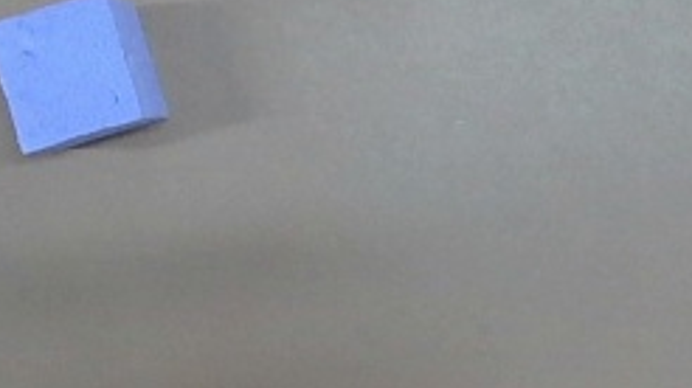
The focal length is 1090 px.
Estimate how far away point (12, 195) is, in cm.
56.5
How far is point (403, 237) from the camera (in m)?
0.566
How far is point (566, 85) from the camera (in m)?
0.555
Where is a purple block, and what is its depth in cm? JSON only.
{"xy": [74, 66], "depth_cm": 49.5}
